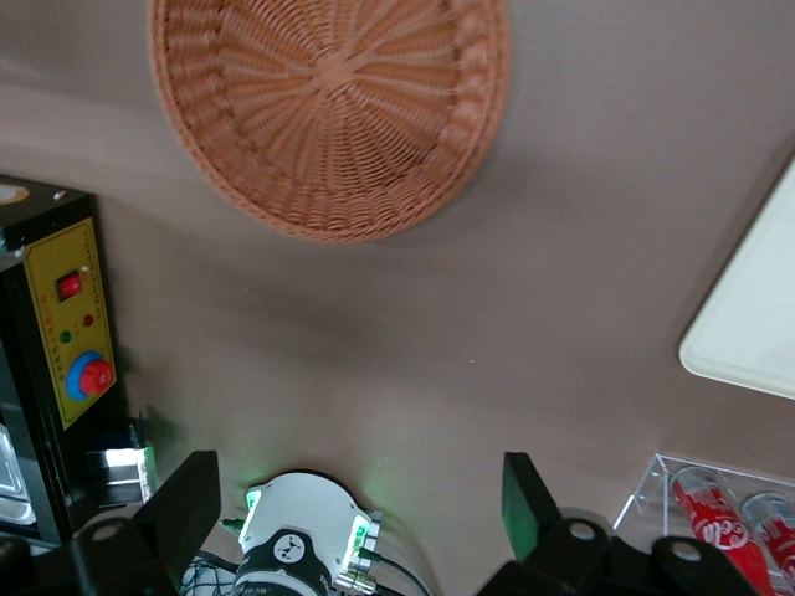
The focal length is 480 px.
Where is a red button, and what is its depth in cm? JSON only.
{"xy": [97, 376], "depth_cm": 54.8}
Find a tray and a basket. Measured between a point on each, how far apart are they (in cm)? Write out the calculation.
Tray: pixel (758, 323), depth ≈ 49.2 cm
Basket: pixel (331, 107), depth ≈ 43.8 cm
Difference in the image plane ≈ 47.5 cm
Depth difference = 49.2 - 43.8 = 5.4 cm
Total distance = sqrt(difference in the image plane^2 + depth difference^2) = sqrt(47.5^2 + 5.4^2) = 47.8 cm
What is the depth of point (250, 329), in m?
0.58
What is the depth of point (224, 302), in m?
0.56
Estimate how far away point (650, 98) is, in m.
0.41
